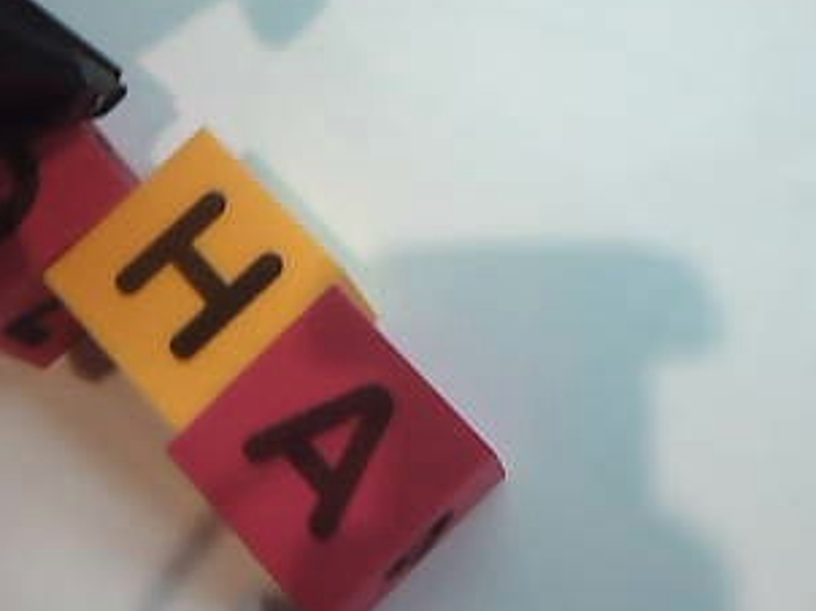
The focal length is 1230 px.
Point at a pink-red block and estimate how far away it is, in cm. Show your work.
Location: (341, 466)
Edge pixels: (247, 371), (421, 557)
Span in pixels = sqrt((421 - 247)^2 + (557 - 371)^2) = 255 px
True span ≈ 5.3 cm
Depth = focal length * true span / span in pixels = 1230 * 5.3 / 255 = 25.6 cm
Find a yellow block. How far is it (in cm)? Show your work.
Location: (195, 271)
Edge pixels: (121, 369), (290, 216)
Span in pixels = sqrt((290 - 121)^2 + (369 - 216)^2) = 228 px
True span ≈ 5.0 cm
Depth = focal length * true span / span in pixels = 1230 * 5.0 / 228 = 27.0 cm
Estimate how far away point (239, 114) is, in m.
0.339
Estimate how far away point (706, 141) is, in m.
0.319
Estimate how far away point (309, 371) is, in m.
0.263
